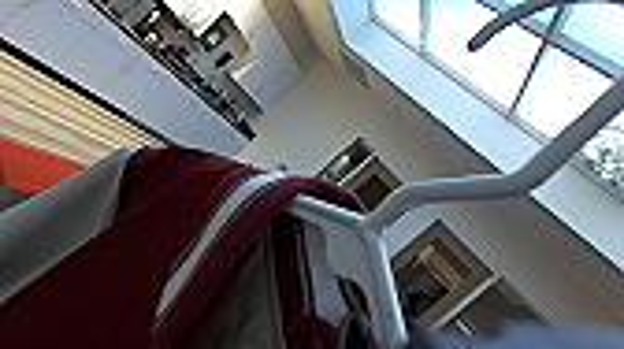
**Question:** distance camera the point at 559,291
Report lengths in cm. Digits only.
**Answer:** 377.2

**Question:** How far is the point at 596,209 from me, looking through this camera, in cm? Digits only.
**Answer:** 336.3

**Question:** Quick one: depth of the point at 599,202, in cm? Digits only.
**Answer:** 338.5

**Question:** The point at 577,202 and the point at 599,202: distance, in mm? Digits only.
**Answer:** 204

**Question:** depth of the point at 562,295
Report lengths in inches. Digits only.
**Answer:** 147.7

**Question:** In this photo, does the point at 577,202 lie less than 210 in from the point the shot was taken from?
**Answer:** yes

